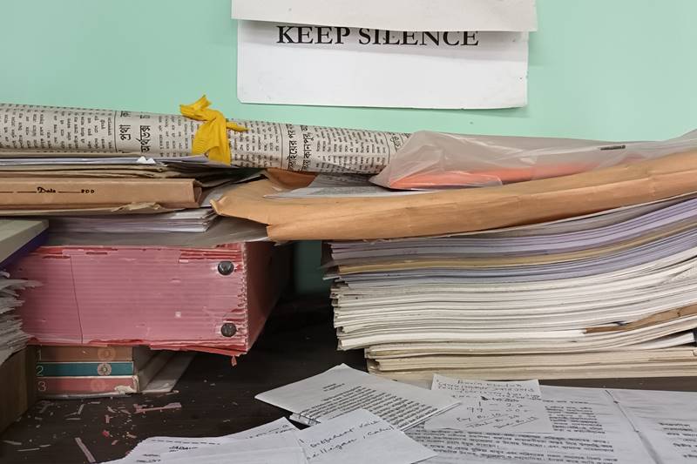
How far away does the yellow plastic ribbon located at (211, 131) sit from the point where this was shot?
34.6 inches
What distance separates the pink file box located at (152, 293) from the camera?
32.7 inches
